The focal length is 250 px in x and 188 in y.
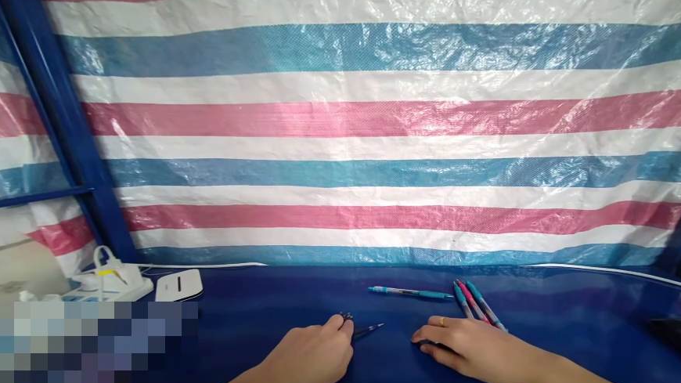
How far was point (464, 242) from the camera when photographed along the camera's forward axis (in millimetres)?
499

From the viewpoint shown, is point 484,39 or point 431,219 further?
point 431,219

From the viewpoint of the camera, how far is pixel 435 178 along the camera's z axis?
1.588ft

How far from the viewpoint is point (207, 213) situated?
1.986 ft

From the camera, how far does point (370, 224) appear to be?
1.813ft

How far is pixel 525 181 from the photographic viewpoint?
449 mm

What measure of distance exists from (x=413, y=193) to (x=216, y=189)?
0.421 metres

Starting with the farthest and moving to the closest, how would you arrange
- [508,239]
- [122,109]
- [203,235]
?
1. [203,235]
2. [122,109]
3. [508,239]

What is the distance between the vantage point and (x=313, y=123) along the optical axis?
45.7 centimetres

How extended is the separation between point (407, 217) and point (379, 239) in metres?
0.096

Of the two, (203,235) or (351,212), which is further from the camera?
(203,235)

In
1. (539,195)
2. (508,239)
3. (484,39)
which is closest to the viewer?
(484,39)

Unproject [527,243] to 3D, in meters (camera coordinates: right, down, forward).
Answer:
(0.398, 0.147, 0.478)

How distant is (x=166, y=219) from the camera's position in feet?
2.049

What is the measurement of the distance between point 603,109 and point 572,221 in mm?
277

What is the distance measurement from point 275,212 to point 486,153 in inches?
18.52

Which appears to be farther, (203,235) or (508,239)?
(203,235)

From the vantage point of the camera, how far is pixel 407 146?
1.493ft

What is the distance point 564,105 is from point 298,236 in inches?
24.66

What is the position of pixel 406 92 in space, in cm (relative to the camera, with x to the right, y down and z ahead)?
(11.0, -21.7, 41.0)

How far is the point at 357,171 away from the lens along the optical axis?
0.495 meters

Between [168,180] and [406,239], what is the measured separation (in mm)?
532

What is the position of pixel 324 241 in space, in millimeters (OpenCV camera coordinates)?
(-33, 151, 579)
